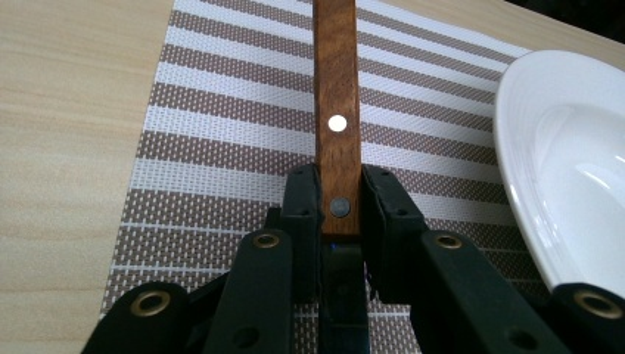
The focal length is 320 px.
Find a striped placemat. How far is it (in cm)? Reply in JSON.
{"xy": [229, 134], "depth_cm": 12.3}
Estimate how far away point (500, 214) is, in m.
0.150
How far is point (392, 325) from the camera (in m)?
0.107
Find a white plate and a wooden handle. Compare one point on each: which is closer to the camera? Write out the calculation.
White plate: pixel (560, 93), depth ≈ 16.3 cm
Wooden handle: pixel (336, 101), depth ≈ 9.8 cm
Comparison: 9.8 < 16.3
Answer: wooden handle
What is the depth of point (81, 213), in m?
0.094
